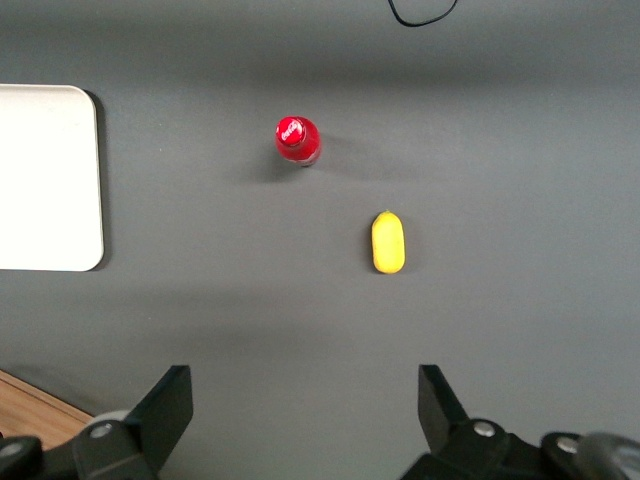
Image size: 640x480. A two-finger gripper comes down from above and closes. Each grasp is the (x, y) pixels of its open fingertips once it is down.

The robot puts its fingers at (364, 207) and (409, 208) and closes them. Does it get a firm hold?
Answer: No

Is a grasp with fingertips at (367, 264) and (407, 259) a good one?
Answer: Yes

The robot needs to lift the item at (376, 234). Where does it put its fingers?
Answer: [[363, 242], [407, 241]]

